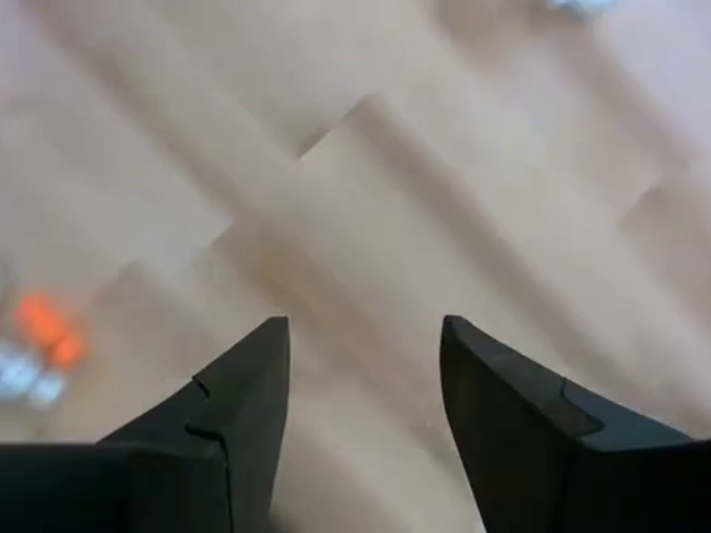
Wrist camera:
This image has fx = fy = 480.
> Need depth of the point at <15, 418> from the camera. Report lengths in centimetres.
21.6
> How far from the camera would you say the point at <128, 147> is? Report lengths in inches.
8.5
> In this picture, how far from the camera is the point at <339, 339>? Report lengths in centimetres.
23.0
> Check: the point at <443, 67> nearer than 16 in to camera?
yes
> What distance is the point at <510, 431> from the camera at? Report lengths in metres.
0.076
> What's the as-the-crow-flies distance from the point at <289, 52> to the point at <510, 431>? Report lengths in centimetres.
19.8
